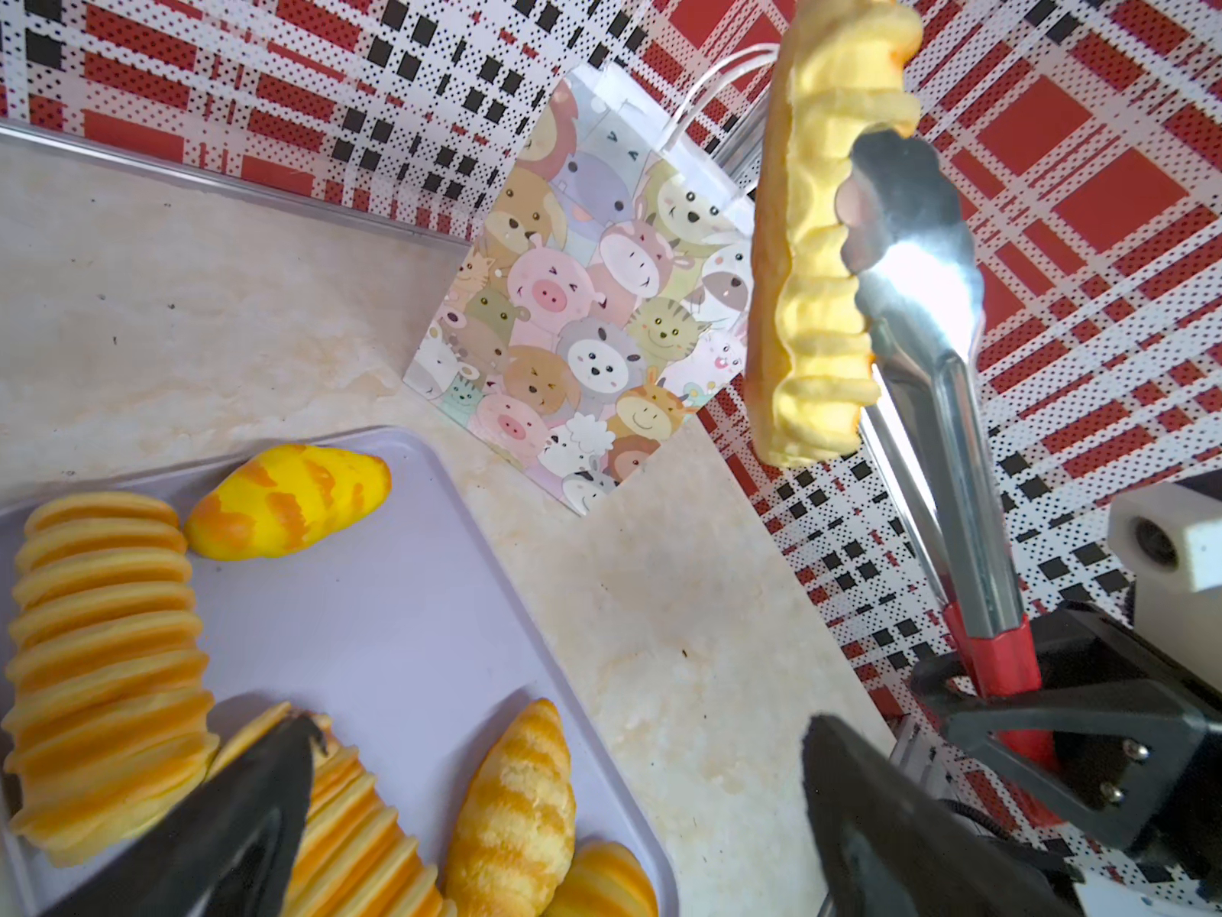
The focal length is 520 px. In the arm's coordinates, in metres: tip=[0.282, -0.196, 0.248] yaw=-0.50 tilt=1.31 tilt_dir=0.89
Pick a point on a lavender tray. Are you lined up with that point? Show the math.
Lavender tray: pixel (382, 628)
Where the gripper would land if lowered straight down: (256, 908)
Gap right in the image ≈ 0.025 m
Gap up in the image ≈ 0.132 m
Image right, in the arm's axes = (cos(yaw), sin(yaw)) = (cos(-0.50), sin(-0.50)) = (0.878, -0.479)
Image up, in the arm's axes = (-sin(yaw), cos(yaw)) = (0.479, 0.878)
Move = gap right × image right + gap up × image up = 0.025 × (0.878, -0.479) + 0.132 × (0.479, 0.878) = (0.085, 0.104) m
Target = tip + move = (0.282, -0.196) + (0.085, 0.104) = (0.367, -0.092) m
Distance to move = √(0.085² + 0.104²) = 0.134 m
Lined up (within 0.02 m)? 0.134 ≥ 0.02, so no
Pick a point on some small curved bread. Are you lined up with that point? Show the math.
Small curved bread: pixel (509, 857)
Where the gripper would land if lowered straight down: (256, 908)
Gap right in the image ≈ 0.106 m
Gap up in the image ≈ 0.021 m
Image right, in the arm's axes = (cos(yaw), sin(yaw)) = (cos(-0.50), sin(-0.50)) = (0.878, -0.479)
Image up, in the arm's axes = (-sin(yaw), cos(yaw)) = (0.479, 0.878)
Move = gap right × image right + gap up × image up = 0.106 × (0.878, -0.479) + 0.021 × (0.479, 0.878) = (0.103, -0.032) m
Target = tip + move = (0.282, -0.196) + (0.103, -0.032) = (0.385, -0.228) m
Distance to move = √(0.103² + (-0.032)²) = 0.108 m
Lined up (within 0.02 m)? 0.108 ≥ 0.02, so no
